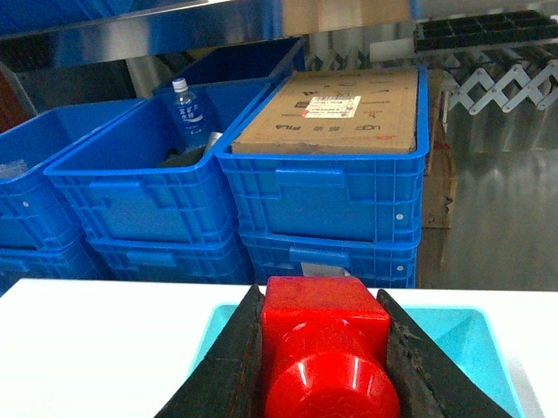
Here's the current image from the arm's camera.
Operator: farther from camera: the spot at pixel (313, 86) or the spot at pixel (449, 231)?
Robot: spot at pixel (449, 231)
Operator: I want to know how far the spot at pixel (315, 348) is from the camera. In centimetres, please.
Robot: 7.2
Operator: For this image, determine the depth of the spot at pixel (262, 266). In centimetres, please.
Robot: 68.3
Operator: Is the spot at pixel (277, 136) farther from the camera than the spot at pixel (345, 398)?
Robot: Yes
